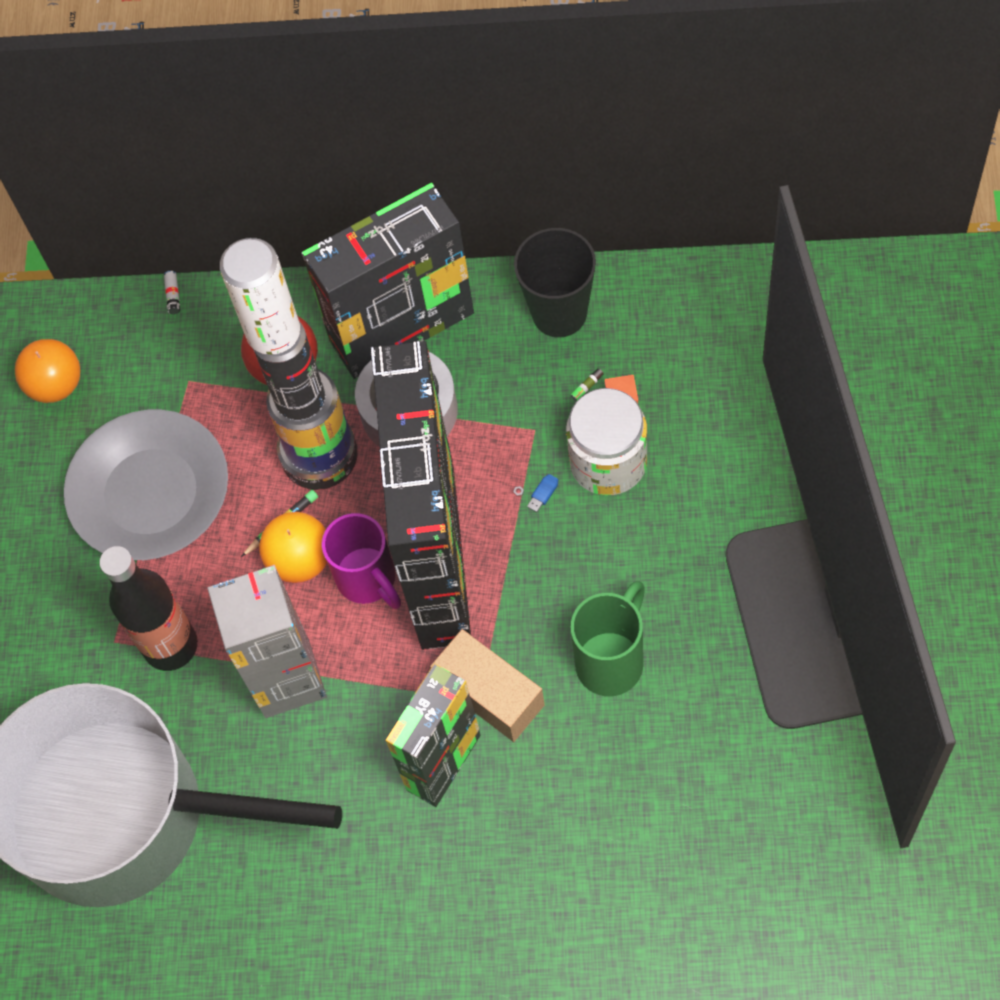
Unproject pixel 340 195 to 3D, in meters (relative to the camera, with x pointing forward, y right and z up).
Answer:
(2.500, -0.201, 0.383)

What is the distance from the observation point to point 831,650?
2035mm

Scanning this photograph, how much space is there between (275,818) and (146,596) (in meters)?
0.25

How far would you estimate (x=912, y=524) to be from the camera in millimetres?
2096

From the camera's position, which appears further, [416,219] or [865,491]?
[416,219]

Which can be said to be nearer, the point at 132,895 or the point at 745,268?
the point at 132,895

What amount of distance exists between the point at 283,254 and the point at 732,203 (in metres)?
0.59

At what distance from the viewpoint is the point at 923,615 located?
2054 mm

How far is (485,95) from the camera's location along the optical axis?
7.587ft

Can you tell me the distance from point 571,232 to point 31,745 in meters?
0.78

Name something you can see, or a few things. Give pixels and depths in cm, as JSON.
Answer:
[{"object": "jar", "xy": [607, 441], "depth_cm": 204.9}, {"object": "plate", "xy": [146, 484], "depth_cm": 217.7}]

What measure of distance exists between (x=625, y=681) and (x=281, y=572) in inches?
14.83

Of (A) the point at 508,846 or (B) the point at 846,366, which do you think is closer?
(A) the point at 508,846

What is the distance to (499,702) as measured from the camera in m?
1.99

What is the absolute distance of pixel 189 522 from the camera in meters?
2.15

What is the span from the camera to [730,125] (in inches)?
93.47

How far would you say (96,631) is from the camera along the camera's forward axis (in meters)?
2.11

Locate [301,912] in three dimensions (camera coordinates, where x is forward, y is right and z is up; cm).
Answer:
(197.4, -19.7, -41.0)
